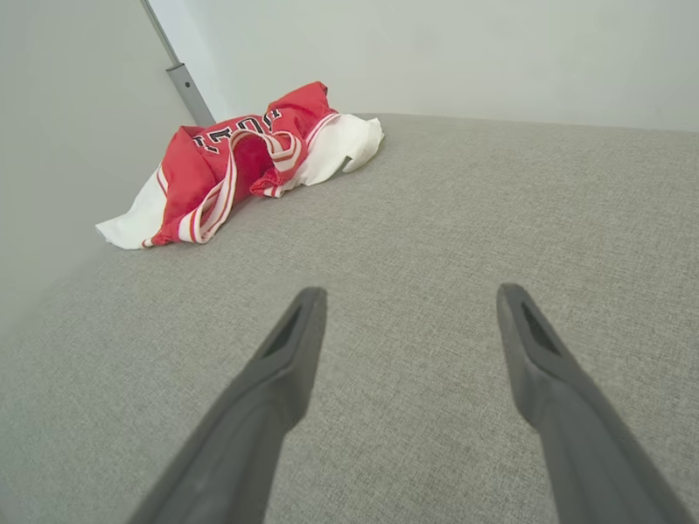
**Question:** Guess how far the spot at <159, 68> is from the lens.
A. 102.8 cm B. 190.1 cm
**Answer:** A.

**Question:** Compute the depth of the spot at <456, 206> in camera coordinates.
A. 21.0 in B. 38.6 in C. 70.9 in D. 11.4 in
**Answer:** D.

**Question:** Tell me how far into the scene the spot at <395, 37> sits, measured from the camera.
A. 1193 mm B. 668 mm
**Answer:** B.

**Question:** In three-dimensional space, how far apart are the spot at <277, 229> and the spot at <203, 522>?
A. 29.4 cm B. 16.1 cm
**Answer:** A.

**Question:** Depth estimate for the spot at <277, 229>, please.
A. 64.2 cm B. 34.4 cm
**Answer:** B.

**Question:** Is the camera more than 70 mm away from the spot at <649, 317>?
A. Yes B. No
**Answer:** A.

